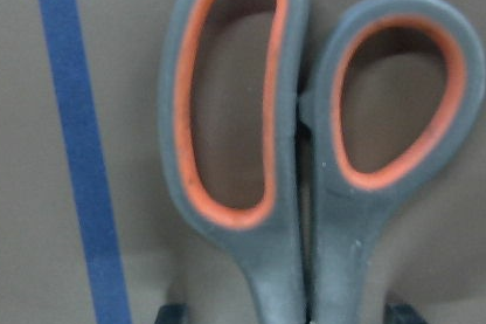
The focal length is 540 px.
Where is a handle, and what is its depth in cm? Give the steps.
Pixel: (261, 234)
Edge pixels: (161, 150), (294, 151)
Apparent size = √((294 − 161)² + (151 − 150)²) = 133 px
Physical size ≈ 3.4 cm
Distance = focal length × physical size ÷ apparent size = 540 × 3.4 ÷ 133 = 13.8 cm
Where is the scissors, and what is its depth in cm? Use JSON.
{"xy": [307, 318], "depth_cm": 14.2}
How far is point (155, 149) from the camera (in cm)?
14.6
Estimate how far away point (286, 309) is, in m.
0.139
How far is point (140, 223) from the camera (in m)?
0.149
